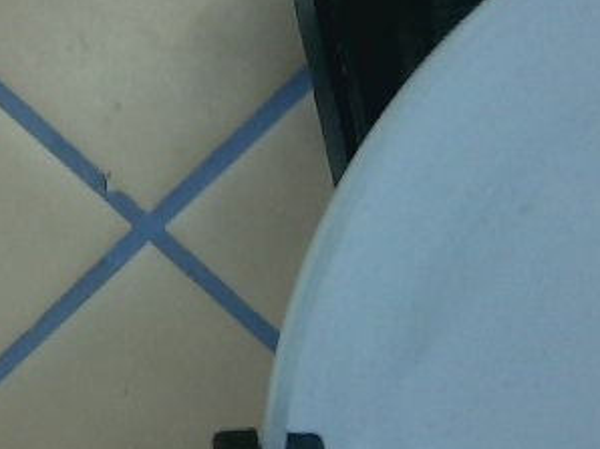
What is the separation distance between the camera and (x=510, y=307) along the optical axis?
196 mm

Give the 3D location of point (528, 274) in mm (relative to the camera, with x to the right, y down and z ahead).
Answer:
(45, 10, 196)

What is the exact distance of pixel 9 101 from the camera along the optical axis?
1.226 feet

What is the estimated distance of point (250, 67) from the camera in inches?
14.45

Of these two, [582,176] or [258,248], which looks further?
[258,248]

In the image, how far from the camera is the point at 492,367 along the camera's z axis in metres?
0.199

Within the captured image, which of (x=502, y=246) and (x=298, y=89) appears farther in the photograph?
(x=298, y=89)

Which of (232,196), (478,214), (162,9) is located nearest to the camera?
(478,214)

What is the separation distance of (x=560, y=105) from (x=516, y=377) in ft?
0.184

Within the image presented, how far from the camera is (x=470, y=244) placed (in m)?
0.191

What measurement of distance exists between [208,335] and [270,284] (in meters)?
0.037

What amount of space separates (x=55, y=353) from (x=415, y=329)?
26.4cm

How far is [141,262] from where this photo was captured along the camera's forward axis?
40.1 cm

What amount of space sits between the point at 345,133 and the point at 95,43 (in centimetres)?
10.6

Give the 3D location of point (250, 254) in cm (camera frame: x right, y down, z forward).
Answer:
(-2.1, 1.3, 39.8)

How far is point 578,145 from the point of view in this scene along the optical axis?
0.191 meters

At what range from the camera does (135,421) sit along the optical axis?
0.430 meters

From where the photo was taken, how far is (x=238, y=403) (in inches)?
16.86

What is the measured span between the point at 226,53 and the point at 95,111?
59 millimetres

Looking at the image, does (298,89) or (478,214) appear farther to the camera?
(298,89)

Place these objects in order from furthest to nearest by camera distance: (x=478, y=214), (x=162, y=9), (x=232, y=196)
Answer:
(x=232, y=196) → (x=162, y=9) → (x=478, y=214)

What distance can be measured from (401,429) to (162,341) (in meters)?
0.232

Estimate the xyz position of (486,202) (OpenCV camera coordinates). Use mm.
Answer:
(36, -5, 189)
